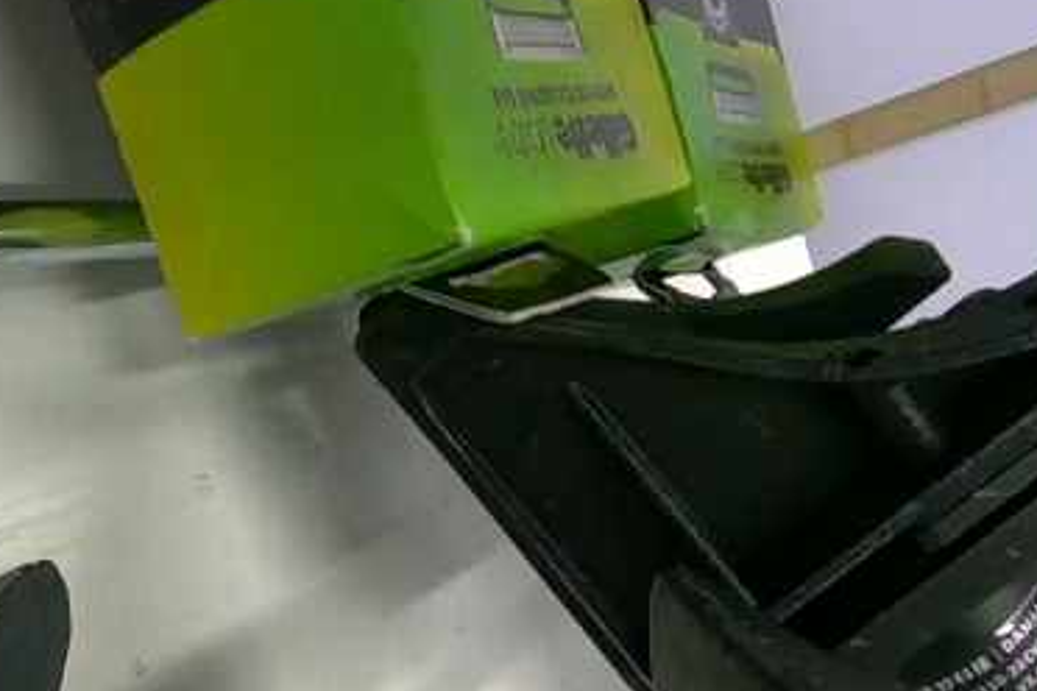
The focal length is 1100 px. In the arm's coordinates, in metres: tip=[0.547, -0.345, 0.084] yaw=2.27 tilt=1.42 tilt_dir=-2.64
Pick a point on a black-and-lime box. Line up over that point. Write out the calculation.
Black-and-lime box: pixel (358, 4)
Going straight down, the gripper lands at: (90, 654)
Error right in the picture: about -0.029 m, after correcting for the viewing angle (in raw pixels, the point is right of the landing spot)
Error up in the picture: about 0.069 m
Picture right, in the arm's axes = (cos(yaw), sin(yaw)) = (cos(2.27), sin(2.27)) = (-0.644, 0.765)
Picture up, in the arm's axes = (-sin(yaw), cos(yaw)) = (-0.765, -0.644)
Move = error right * picture right + error up * picture up = -0.029 * (-0.644, 0.765) + 0.069 * (-0.765, -0.644) = (-0.034, -0.067) m
New position = tip + move = (0.547, -0.345) + (-0.034, -0.067) = (0.513, -0.412) m
Distance to move = sqrt((-0.034)^2 + (-0.067)^2) = 0.075 m
Lined up to begin with (within 0.02 m)? 0.075 >= 0.02, so no
